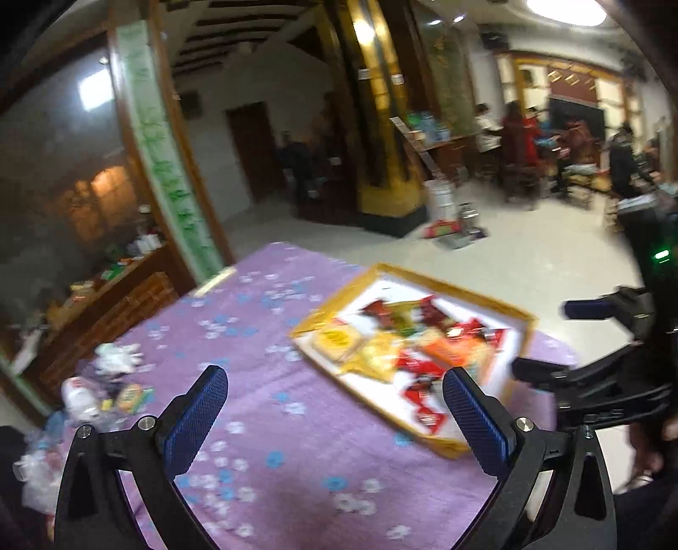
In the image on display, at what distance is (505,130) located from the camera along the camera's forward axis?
6.701 feet

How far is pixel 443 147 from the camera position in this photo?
2.289 metres

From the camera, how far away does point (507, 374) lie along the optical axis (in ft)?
0.926

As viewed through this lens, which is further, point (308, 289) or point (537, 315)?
point (537, 315)

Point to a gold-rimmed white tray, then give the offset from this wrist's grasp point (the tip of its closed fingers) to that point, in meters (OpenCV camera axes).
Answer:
(518,314), offset (0.273, -0.001, 0.186)

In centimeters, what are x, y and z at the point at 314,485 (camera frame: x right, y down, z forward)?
(-2.4, 23.0, 24.6)

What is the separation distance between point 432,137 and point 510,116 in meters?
1.130

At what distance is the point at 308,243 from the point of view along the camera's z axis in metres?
2.654

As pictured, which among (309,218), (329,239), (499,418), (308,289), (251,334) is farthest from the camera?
(309,218)

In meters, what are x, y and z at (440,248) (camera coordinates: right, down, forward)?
(0.873, -0.364, 2.015)

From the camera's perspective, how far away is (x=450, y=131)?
2.781 metres

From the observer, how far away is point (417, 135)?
194.3cm

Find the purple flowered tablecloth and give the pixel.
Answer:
[271, 351]

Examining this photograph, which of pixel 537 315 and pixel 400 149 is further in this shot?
pixel 400 149

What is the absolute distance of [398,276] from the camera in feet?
1.601

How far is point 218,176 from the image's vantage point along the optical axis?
13.184 ft

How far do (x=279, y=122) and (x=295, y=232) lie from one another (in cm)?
293.8

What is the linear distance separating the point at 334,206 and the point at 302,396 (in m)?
2.849

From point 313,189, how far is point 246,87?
2.780 metres
